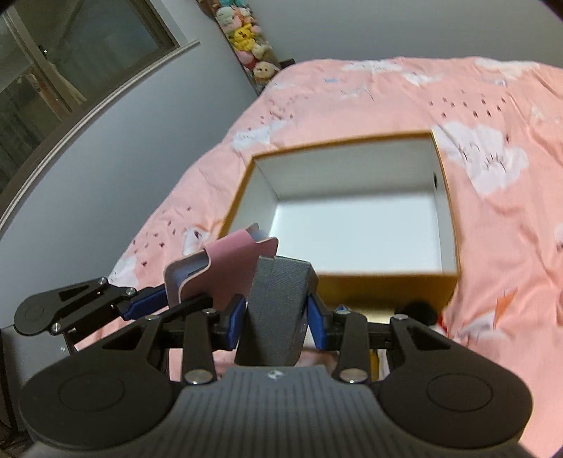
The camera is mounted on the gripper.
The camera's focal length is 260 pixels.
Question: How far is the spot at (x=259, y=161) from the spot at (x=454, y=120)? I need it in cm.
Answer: Estimated: 40.0 cm.

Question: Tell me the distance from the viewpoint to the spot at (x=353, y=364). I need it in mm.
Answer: Close to 64 mm.

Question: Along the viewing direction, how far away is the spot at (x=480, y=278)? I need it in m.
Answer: Somewhere near 0.257 m.

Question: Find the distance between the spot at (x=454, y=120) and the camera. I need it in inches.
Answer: It's 15.9 in away.

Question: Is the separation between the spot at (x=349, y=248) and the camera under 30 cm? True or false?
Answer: False

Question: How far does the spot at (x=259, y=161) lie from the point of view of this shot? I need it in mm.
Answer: Estimated at 409 mm.

